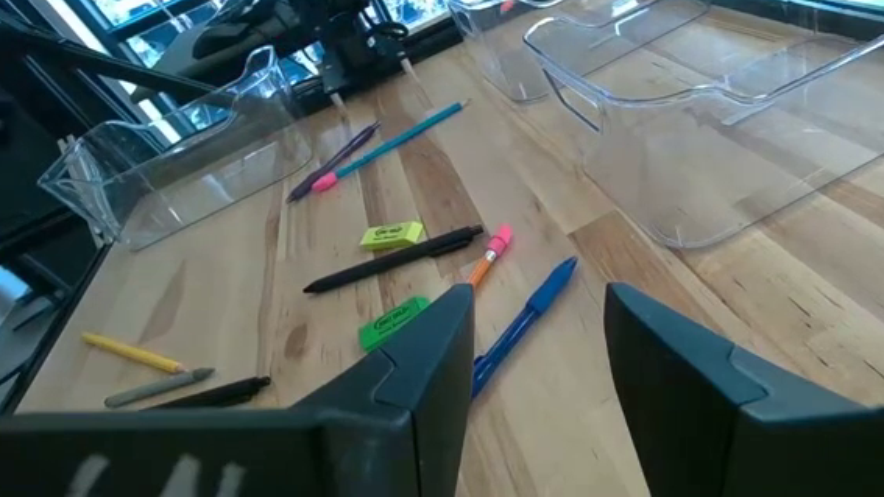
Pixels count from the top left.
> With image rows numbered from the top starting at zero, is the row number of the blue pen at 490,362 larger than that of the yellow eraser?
yes
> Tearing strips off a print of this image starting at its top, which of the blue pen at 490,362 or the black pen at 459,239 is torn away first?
the black pen
